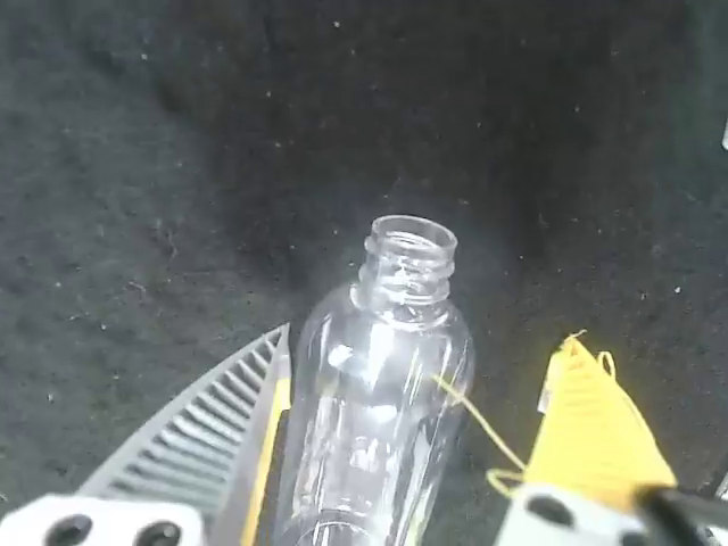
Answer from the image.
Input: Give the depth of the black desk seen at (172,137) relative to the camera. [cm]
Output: The black desk seen at (172,137) sits about 11.3 cm away.
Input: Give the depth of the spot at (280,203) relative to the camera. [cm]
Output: The spot at (280,203) sits about 12.2 cm away.
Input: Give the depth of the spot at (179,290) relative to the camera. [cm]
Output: The spot at (179,290) sits about 13.0 cm away.
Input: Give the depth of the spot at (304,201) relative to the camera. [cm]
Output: The spot at (304,201) sits about 12.3 cm away.
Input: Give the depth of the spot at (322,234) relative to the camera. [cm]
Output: The spot at (322,234) sits about 12.7 cm away.
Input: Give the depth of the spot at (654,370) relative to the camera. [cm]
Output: The spot at (654,370) sits about 15.7 cm away.
